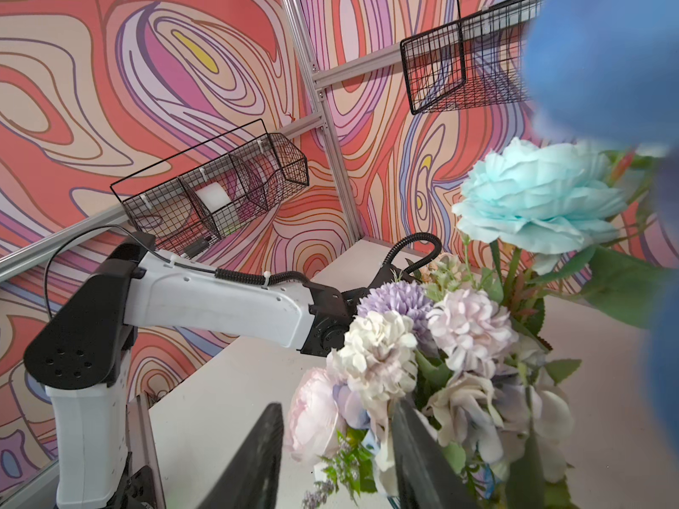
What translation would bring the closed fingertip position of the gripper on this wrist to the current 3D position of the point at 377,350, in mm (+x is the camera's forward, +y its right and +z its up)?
(58, 22, 2)

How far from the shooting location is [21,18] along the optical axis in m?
0.458

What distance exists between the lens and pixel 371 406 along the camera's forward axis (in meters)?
0.150

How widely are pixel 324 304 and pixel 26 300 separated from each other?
2.000 ft

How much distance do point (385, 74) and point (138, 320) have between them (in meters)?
0.645

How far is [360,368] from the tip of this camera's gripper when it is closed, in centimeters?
5.7

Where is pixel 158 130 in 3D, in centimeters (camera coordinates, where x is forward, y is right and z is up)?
(60.1, -38.4, 24.8)

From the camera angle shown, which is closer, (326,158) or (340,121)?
(340,121)

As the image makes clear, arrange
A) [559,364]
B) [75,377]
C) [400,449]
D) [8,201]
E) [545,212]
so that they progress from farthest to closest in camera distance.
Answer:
[8,201], [75,377], [559,364], [545,212], [400,449]

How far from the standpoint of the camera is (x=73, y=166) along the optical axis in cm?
53.3

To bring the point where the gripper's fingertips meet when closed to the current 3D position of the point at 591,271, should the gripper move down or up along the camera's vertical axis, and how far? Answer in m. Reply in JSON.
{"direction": "up", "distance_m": 0.042}

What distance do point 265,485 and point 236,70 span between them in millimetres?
790

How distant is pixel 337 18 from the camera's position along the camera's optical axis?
654mm

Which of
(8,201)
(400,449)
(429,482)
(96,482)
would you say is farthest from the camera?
(8,201)

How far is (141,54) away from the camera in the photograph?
55.9cm

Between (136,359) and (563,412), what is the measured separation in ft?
2.667

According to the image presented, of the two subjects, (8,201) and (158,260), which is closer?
(158,260)

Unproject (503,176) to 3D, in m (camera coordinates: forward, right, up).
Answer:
(0.151, 0.086, 0.039)

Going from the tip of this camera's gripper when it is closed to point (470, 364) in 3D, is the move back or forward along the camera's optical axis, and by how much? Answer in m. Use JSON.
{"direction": "forward", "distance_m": 0.051}

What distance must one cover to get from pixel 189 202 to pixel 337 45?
498mm

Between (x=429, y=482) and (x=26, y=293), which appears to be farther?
(x=26, y=293)

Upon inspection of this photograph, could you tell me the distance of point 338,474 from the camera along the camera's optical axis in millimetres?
160

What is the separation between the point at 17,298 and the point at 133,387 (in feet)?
0.956

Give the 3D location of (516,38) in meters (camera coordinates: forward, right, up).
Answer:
(0.444, 0.275, 0.315)

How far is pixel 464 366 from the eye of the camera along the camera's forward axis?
5.77 inches

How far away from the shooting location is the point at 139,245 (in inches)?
11.22

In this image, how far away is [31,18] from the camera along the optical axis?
46.4cm
